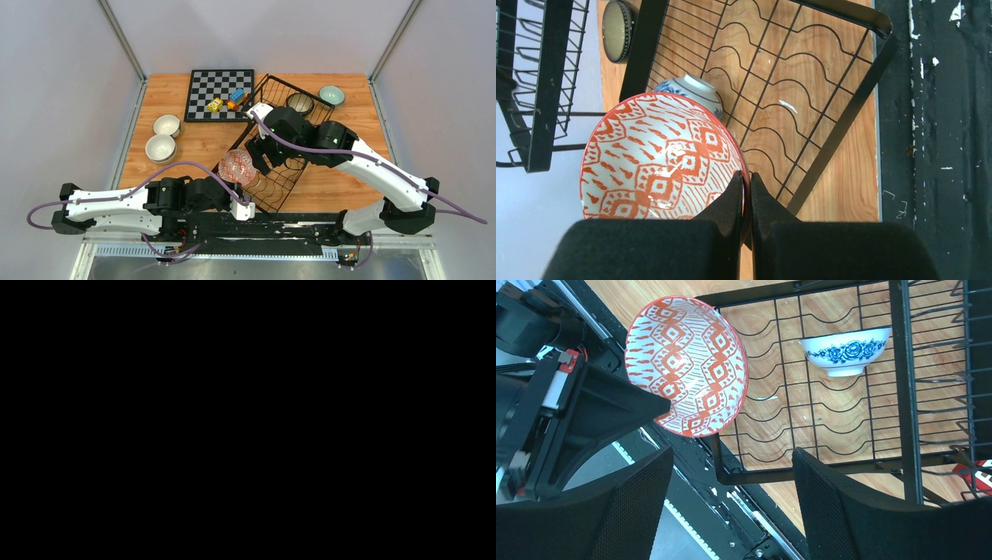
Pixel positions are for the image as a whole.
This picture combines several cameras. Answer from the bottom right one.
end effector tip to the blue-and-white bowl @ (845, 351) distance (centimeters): 23
